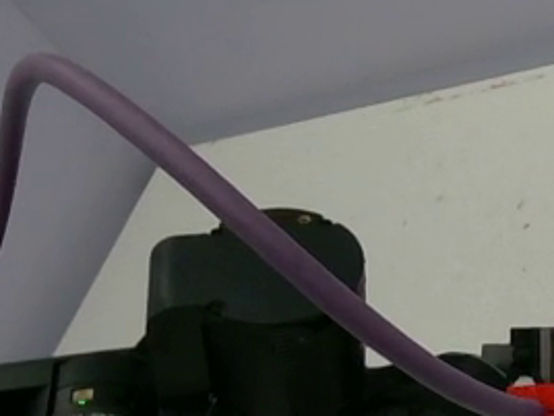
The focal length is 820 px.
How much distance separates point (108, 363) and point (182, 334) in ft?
0.214

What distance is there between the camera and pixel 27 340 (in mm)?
1010

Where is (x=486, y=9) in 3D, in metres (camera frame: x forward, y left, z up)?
(0.815, -0.207, 0.196)

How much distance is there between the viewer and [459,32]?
84.8cm

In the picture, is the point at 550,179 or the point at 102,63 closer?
the point at 550,179

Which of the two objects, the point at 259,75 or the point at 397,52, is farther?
the point at 259,75

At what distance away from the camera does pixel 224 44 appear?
99.7cm

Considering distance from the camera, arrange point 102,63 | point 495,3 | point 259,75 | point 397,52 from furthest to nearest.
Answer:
1. point 102,63
2. point 259,75
3. point 397,52
4. point 495,3

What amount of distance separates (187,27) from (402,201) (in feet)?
1.190

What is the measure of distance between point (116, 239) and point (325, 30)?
0.408 metres

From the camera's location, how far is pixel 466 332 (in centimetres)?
62.4

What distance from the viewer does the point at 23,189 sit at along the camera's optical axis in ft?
3.427

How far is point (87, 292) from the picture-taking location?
1.021m

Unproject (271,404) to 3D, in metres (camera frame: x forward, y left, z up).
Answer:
(0.249, 0.002, -0.060)

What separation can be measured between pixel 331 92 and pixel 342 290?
811 millimetres

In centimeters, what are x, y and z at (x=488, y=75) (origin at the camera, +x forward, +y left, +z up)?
(86.7, -22.4, 14.1)

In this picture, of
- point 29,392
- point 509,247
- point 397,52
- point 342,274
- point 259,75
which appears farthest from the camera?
point 259,75

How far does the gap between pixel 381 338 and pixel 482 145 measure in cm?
60.4

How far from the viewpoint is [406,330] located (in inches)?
26.19

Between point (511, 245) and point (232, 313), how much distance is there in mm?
468

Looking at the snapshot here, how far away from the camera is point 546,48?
2.677ft

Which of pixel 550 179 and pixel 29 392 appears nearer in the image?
pixel 29 392

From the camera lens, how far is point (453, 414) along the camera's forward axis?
27.7cm
